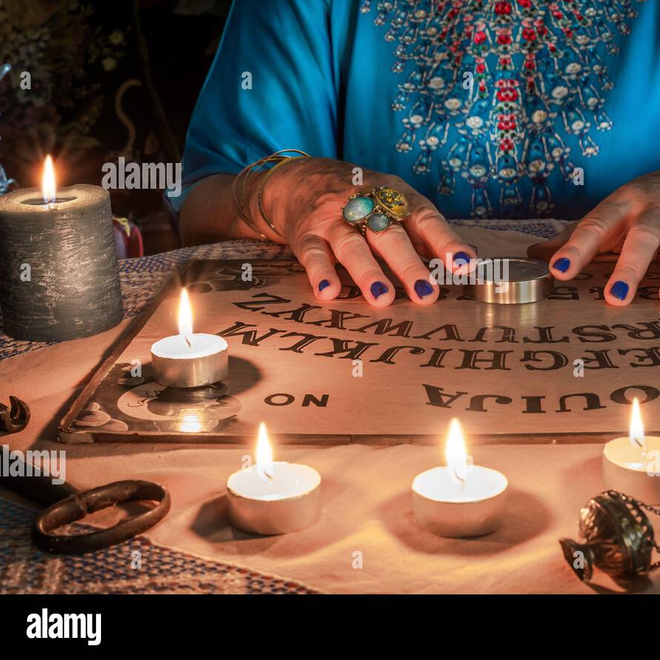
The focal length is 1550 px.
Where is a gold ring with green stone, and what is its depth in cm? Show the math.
Position in the image: (375, 209)
Endpoints: (343, 213), (408, 203)
Size in the image = √((408 − 343)² + (213 − 203)²) = 66 px
Actual size ≈ 3.9 cm
Distance from the camera = focal length × actual size ÷ size in the image = 1550 × 3.9 ÷ 66 = 91.6 cm
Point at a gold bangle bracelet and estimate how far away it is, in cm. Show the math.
Position in the image: (247, 194)
Endpoints: (244, 221), (276, 151)
Size in the image = √((276 − 244)² + (221 − 151)²) = 77 px
Actual size ≈ 5.1 cm
Distance from the camera = focal length × actual size ÷ size in the image = 1550 × 5.1 ÷ 77 = 102.7 cm
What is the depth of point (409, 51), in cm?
117.3
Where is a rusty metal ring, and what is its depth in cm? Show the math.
Position in the image: (94, 505)
Endpoints: (33, 537), (169, 496)
Size in the image = √((169 − 33)² + (537 − 496)²) = 142 px
Actual size ≈ 5.7 cm
Distance from the camera = focal length × actual size ÷ size in the image = 1550 × 5.7 ÷ 142 = 62.2 cm
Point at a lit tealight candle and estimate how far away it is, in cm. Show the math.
Position in the image: (459, 493)
Endpoints: (453, 419), (465, 536)
Size in the image = √((465 − 453)² + (536 − 419)²) = 118 px
Actual size ≈ 4.6 cm
Distance from the camera = focal length × actual size ÷ size in the image = 1550 × 4.6 ÷ 118 = 60.4 cm
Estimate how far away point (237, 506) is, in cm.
61.3
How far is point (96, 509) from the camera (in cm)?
63.1
